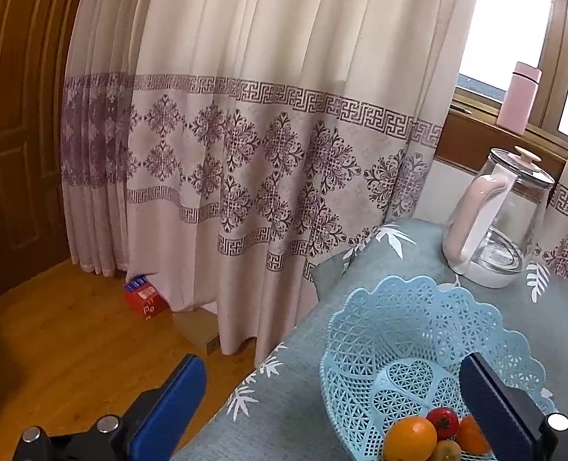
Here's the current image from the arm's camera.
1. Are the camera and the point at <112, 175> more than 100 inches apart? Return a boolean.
false
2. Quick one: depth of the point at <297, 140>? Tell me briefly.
Roughly 26.4 inches from the viewpoint.
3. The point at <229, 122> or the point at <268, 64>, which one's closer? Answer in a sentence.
The point at <268, 64> sits closer.
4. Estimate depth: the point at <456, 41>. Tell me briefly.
Looks like 19.0 inches.
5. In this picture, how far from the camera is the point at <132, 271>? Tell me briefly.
48.0 inches from the camera.
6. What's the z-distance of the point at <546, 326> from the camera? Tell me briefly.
12.6 inches, roughly.
